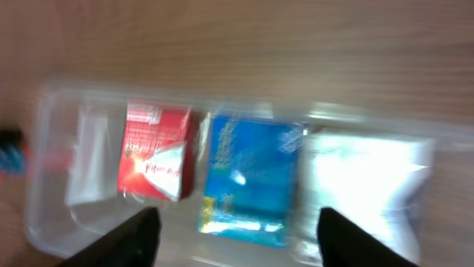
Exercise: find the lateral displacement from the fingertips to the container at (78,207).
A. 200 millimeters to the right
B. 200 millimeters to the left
B
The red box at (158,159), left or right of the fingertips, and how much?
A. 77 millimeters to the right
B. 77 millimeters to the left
B
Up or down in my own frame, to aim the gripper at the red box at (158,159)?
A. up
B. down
B
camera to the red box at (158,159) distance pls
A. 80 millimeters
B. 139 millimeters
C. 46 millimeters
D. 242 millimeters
D
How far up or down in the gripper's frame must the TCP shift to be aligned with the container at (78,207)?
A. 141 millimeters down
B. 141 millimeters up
A
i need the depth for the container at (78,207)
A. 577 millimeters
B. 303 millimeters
B
